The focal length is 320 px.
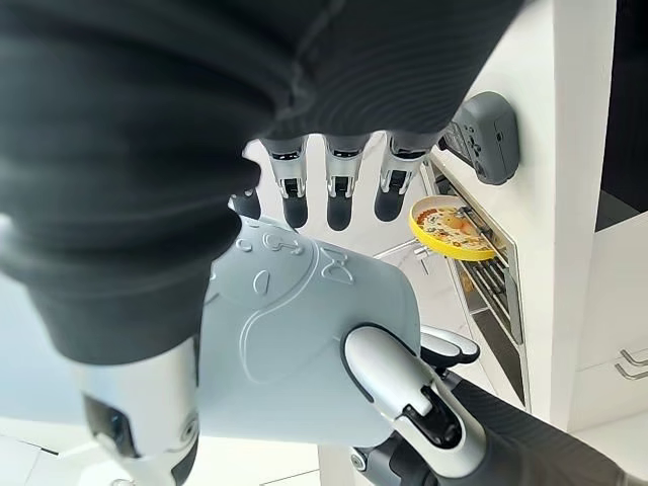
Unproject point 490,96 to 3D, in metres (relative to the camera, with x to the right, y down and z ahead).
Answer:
(0.169, -0.152, 0.292)

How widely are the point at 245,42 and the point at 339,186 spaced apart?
11.7cm

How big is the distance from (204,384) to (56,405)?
0.134 feet

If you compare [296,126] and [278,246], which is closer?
[296,126]

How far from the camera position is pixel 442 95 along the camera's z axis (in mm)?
73

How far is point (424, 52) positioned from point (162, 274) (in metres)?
0.06

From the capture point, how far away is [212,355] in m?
0.11

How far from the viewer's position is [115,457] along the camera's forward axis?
0.07 metres

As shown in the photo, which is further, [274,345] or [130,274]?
[274,345]

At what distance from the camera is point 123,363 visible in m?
0.06

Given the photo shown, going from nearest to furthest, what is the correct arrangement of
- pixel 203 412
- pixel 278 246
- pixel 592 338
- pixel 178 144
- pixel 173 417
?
1. pixel 178 144
2. pixel 173 417
3. pixel 203 412
4. pixel 278 246
5. pixel 592 338

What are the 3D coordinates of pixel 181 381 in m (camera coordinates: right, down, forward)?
(-0.028, 0.027, 0.071)

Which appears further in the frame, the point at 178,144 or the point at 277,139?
the point at 277,139

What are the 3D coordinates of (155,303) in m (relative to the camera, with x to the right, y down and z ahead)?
(-0.027, 0.008, 0.056)

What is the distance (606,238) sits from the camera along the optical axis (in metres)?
0.36

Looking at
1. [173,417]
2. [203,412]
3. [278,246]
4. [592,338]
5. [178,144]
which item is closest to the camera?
[178,144]

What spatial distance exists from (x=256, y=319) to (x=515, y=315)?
56.2 centimetres

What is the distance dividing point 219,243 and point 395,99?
50 mm

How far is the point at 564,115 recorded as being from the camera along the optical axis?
0.735 feet

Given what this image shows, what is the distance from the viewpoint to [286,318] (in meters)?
0.12

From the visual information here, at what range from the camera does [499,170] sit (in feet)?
1.00

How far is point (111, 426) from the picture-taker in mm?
67

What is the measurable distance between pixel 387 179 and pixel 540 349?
504mm
